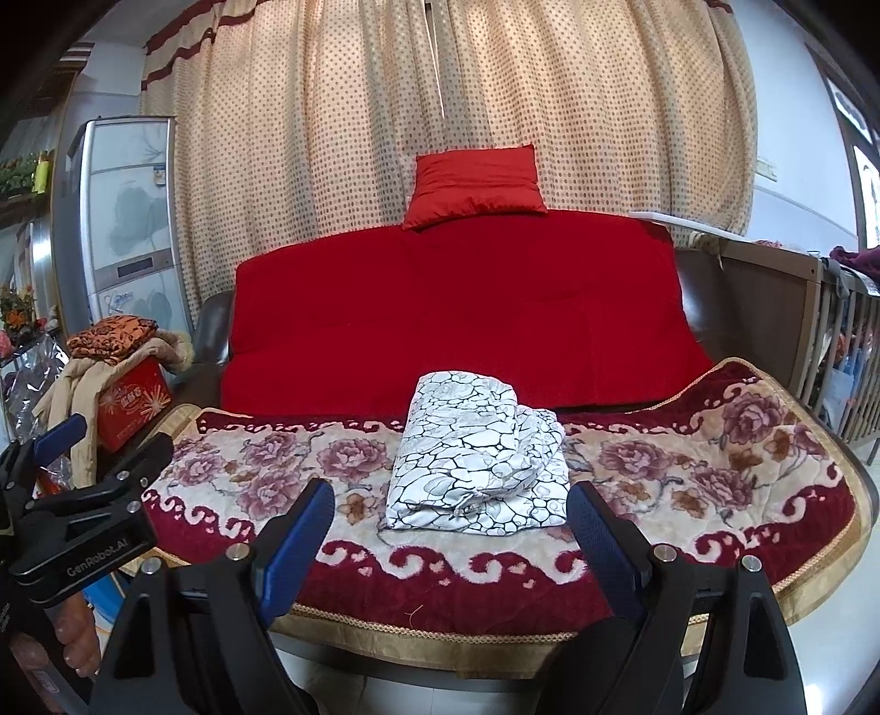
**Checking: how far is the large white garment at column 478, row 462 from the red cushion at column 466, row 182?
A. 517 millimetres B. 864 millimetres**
B

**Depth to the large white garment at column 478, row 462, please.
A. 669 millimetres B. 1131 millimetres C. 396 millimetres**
C

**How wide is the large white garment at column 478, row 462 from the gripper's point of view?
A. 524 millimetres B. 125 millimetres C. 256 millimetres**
C

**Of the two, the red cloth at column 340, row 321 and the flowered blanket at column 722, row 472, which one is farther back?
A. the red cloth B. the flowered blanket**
A

